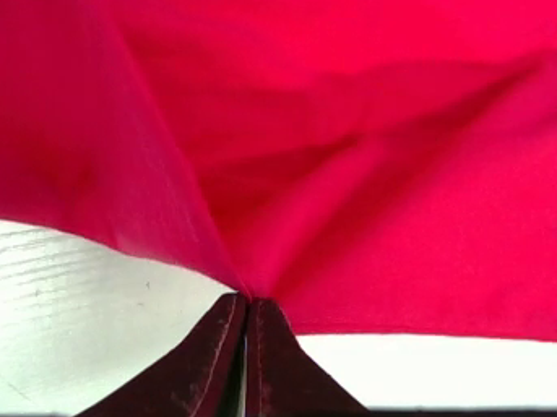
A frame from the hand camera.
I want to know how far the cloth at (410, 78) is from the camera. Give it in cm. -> Estimated at 27.6 cm.
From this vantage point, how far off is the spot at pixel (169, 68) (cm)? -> Close to 22.5 cm.
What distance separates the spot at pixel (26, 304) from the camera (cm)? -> That's 22.4 cm.
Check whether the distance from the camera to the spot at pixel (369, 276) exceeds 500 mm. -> No.
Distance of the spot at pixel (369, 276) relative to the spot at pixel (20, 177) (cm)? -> Close to 15.1 cm.
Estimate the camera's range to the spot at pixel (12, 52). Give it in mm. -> The camera is 199 mm from the spot at pixel (12, 52).
